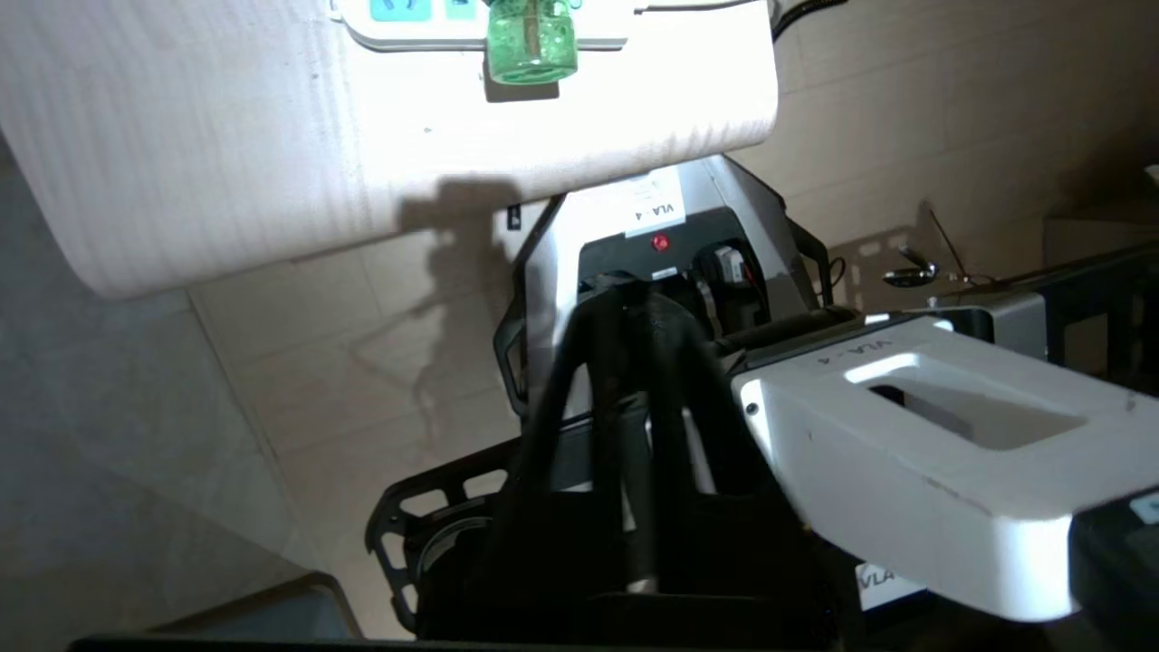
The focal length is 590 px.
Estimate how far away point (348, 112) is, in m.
0.36
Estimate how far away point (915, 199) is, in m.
1.26
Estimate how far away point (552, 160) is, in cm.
38.3
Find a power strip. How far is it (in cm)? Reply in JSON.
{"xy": [432, 30], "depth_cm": 33.1}
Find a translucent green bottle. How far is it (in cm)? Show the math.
Pixel: (532, 57)
Edges: (487, 42), (576, 42)
Span in the image = 576 - 487 = 89 px
Physical span ~ 4.4 cm
Depth = focal length * physical span / span in the image = 590 * 4.4 / 89 = 29.2 cm
